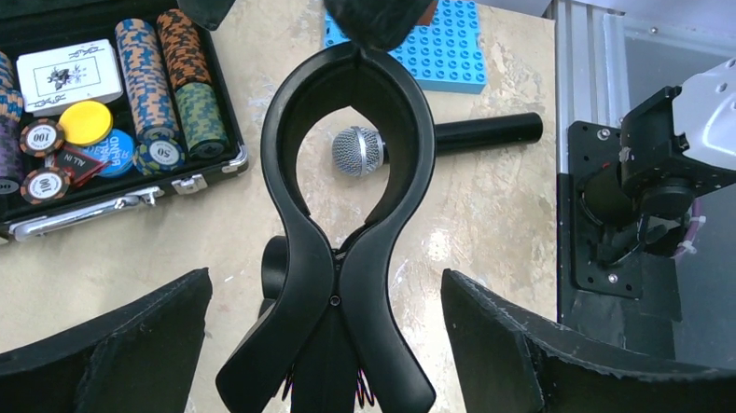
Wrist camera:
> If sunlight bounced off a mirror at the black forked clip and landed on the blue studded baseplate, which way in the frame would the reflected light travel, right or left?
right
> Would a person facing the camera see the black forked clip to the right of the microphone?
yes
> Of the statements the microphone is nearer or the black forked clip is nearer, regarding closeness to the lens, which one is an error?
the microphone is nearer
